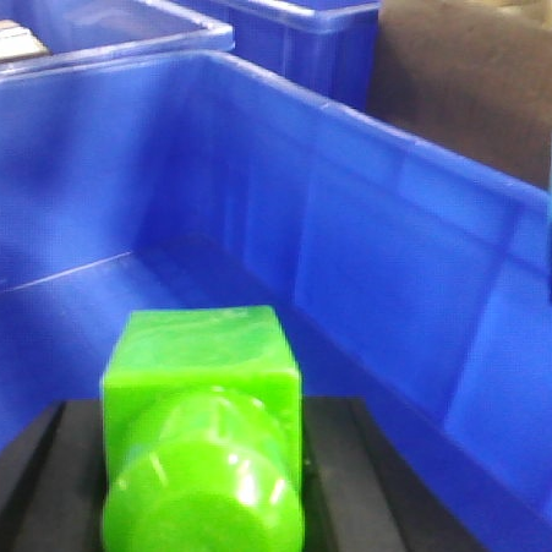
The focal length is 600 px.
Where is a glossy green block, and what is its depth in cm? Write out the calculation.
Location: (200, 367)
Endpoints: (104, 446), (301, 446)
Span in the image = 301 - 104 = 197 px
True span ≈ 3.0 cm
Distance = focal length * true span / span in the image = 600 * 3.0 / 197 = 9.1 cm
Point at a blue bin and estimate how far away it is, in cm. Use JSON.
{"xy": [405, 245], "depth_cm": 33.4}
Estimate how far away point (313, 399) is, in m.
0.106
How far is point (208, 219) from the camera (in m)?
0.518
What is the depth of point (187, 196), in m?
0.512
